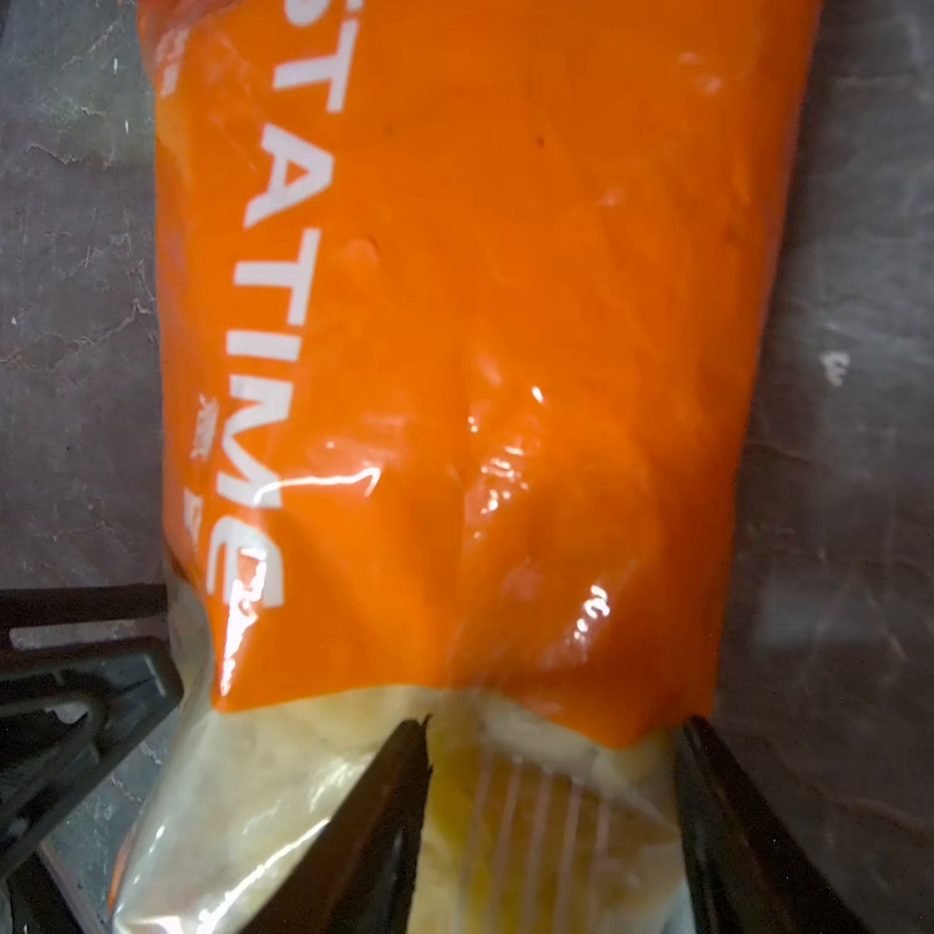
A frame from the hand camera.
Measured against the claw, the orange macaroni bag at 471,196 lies left.
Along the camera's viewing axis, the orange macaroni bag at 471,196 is 8.8 centimeters out.
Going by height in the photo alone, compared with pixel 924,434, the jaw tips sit lower.
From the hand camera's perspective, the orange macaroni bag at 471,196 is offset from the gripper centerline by 8.4 centimeters up.
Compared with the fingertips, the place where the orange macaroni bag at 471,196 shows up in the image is higher.
